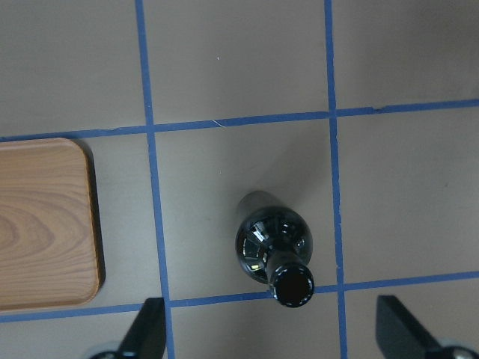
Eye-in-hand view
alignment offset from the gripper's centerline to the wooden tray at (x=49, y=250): Left: 273 mm; down: 71 mm
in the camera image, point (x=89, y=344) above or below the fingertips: Below
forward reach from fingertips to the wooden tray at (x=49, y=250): 297 mm
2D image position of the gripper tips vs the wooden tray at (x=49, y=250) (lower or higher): Lower
